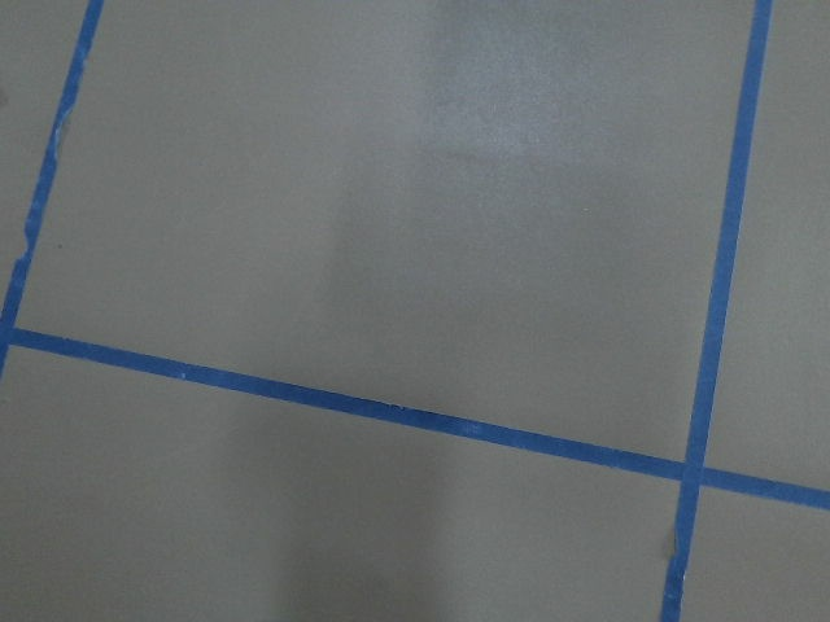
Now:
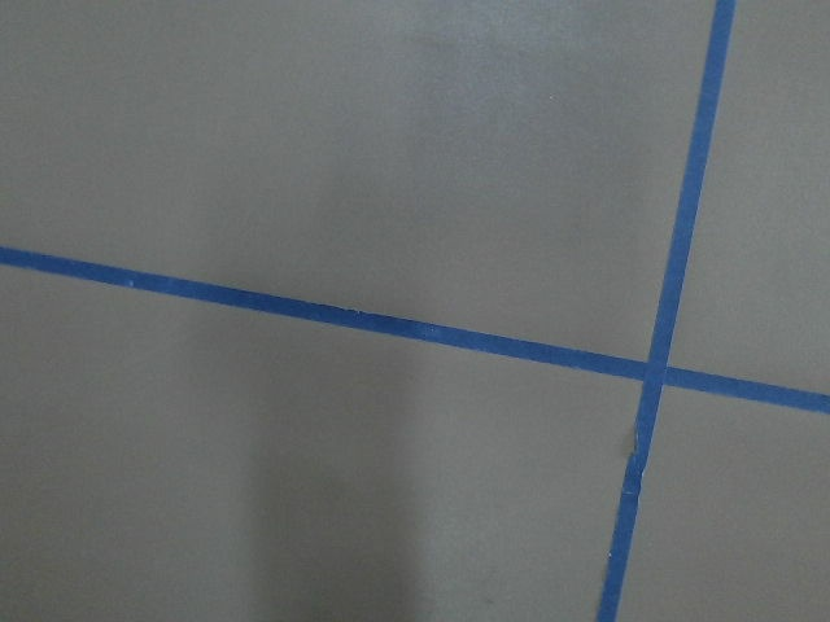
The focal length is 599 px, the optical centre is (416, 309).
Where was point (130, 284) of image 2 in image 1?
[182, 376]
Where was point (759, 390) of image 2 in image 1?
[795, 493]
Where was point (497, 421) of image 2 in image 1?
[537, 520]
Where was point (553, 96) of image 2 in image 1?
[587, 208]
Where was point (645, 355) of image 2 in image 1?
[681, 456]
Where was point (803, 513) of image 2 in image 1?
out of view
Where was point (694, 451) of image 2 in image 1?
[734, 554]
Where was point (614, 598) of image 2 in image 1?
out of view
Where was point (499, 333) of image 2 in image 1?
[538, 431]
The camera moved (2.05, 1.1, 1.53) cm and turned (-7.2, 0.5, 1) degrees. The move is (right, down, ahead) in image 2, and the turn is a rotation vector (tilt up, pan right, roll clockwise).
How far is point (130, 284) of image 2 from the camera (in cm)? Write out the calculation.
In image 1: (182, 376)
Lens distortion: small
With the camera's turn undone = (182, 376) rotated by (7.2, -0.5, -1) degrees = (178, 305)
Parallax in x = 178 - 130 = 48 px
Pixels from centre = 178 - 416 = -238 px
Depth = (focal length * move right - pixels from centre * move ahead) / parallax = (599 * 2.05 - (-238) * 1.53) / 48 = (1227.95 - (-364.14)) / 48 = 1592.09 / 48 = 33.2 cm
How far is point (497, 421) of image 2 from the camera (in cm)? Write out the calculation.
In image 1: (537, 520)
Lens distortion: small
With the camera's turn undone = (537, 520) rotated by (7.2, -0.5, -1) degrees = (530, 436)
Parallax in x = 530 - 497 = 33 px
Pixels from centre = 530 - 416 = 114 px
Depth = (focal length * move right - pixels from centre * move ahead) / parallax = (599 * 2.05 - 114 * 1.53) / 33 = (1227.95 - 174.42) / 33 = 1053.53 / 33 = 31.9 cm
